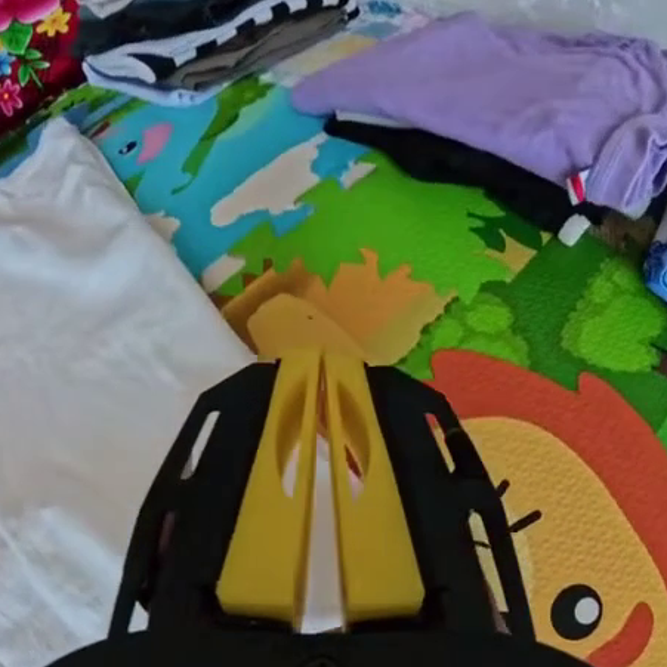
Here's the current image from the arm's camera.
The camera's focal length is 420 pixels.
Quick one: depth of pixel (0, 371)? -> 39.4 centimeters
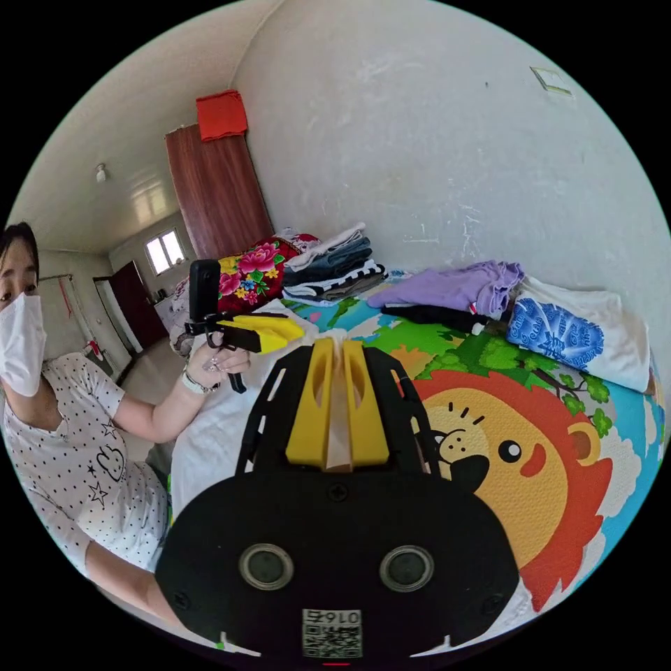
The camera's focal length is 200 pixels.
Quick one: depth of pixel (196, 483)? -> 25.8 centimeters
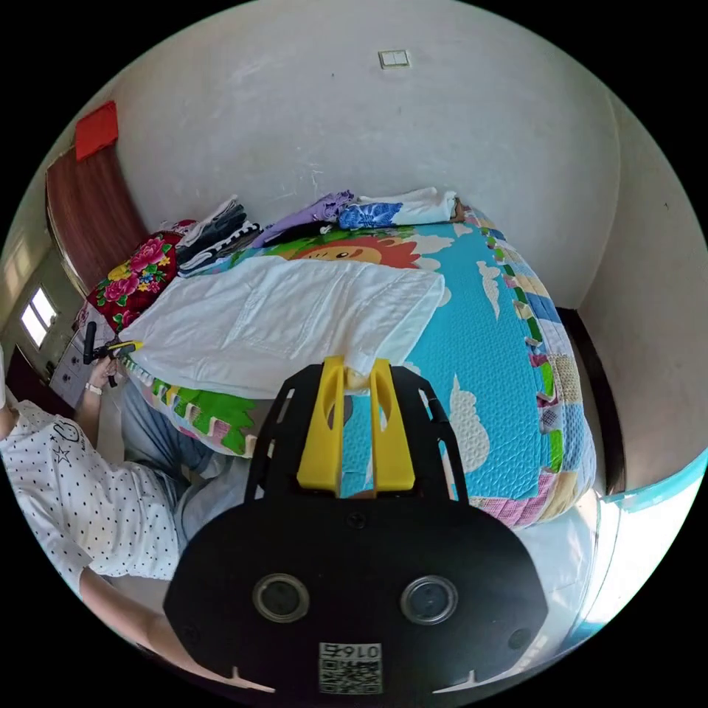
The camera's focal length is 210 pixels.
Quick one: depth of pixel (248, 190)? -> 102.4 centimeters
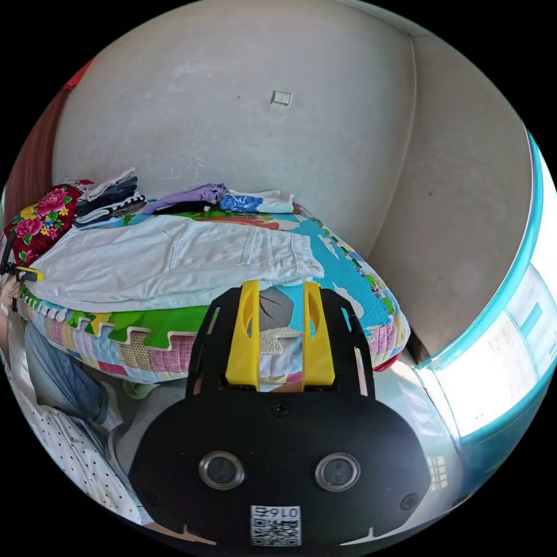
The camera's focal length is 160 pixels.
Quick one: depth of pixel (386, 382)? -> 96.3 centimeters
